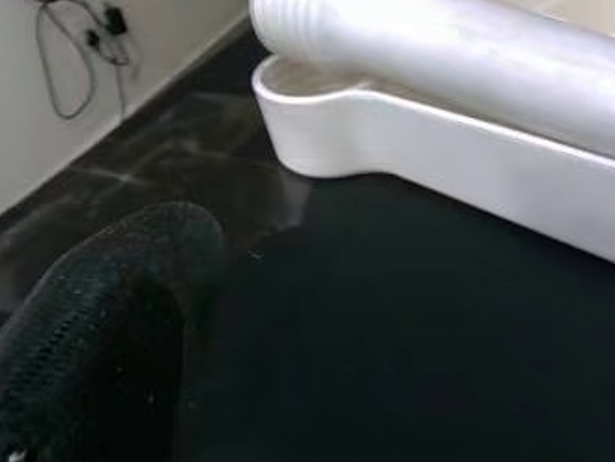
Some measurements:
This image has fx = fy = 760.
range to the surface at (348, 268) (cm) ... 24.4
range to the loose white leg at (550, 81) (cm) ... 19.7
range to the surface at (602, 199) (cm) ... 20.2
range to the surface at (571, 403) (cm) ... 18.7
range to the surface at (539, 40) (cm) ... 20.1
